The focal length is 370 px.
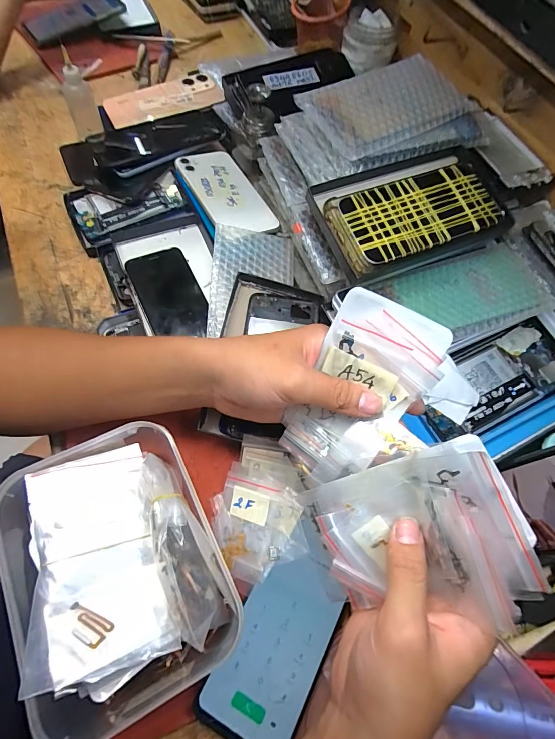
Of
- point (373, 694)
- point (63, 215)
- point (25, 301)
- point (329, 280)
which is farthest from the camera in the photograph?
point (63, 215)

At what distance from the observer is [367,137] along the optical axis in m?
0.335

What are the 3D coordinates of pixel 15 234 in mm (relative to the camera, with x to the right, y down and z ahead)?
(-309, -159, 433)

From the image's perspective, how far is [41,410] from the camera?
0.299m

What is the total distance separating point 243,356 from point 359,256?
0.144 meters

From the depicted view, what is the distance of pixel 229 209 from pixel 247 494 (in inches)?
12.38

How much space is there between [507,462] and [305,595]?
204 mm

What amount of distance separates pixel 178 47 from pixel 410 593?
0.805 meters

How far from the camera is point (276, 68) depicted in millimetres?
486

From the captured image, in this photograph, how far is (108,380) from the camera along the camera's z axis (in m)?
0.292

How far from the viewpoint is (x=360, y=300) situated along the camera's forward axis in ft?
0.828

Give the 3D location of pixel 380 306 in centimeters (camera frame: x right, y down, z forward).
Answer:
(6.9, -4.2, 25.1)

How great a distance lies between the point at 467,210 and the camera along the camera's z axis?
0.344m

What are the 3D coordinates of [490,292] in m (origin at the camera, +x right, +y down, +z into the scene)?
(0.199, -0.072, 0.352)

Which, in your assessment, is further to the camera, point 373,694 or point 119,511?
point 119,511

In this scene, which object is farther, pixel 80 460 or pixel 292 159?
pixel 292 159

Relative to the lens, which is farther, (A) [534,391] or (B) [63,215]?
(B) [63,215]

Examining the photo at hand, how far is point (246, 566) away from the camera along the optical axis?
29.7 cm

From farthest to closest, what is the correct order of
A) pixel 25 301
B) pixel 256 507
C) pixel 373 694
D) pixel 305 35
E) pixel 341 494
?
pixel 305 35, pixel 25 301, pixel 256 507, pixel 341 494, pixel 373 694

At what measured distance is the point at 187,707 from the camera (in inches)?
10.43

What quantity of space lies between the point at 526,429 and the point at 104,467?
36.8cm

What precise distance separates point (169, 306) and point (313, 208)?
0.177 metres

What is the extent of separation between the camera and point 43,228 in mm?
441
